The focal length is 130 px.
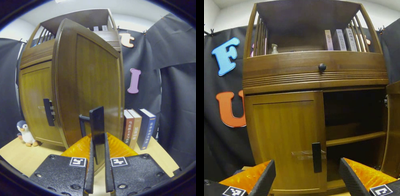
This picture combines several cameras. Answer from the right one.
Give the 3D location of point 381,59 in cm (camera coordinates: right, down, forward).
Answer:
(30.2, -17.2, 40.9)

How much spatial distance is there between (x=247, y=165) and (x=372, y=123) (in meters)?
0.924

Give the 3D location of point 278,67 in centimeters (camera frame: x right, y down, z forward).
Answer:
(-7.6, -11.4, 40.3)

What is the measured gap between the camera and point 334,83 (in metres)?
0.400

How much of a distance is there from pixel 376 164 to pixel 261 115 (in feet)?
1.862

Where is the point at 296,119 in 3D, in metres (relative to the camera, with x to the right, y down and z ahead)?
(-0.018, 0.077, 0.402)

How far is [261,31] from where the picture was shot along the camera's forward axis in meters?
0.603

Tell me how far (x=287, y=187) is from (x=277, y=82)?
1.537 feet

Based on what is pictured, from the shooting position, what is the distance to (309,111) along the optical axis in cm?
40.2

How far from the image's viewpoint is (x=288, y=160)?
40.4 centimetres

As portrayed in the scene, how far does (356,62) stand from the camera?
16.03 inches

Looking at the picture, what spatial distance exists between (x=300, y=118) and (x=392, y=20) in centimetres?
173.2

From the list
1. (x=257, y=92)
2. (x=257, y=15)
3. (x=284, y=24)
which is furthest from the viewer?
(x=284, y=24)

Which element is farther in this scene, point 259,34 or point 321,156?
point 259,34

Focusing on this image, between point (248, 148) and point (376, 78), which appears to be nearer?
point (376, 78)

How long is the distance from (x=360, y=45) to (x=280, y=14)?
19.49 inches

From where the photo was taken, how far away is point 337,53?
411 mm

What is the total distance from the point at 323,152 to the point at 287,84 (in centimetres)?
28.9

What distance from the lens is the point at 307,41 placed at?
0.786 meters

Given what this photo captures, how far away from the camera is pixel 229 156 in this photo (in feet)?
2.561

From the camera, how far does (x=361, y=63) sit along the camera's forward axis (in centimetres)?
40.7

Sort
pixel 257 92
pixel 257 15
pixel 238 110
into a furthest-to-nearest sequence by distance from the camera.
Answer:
pixel 238 110, pixel 257 15, pixel 257 92

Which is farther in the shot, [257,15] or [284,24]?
[284,24]
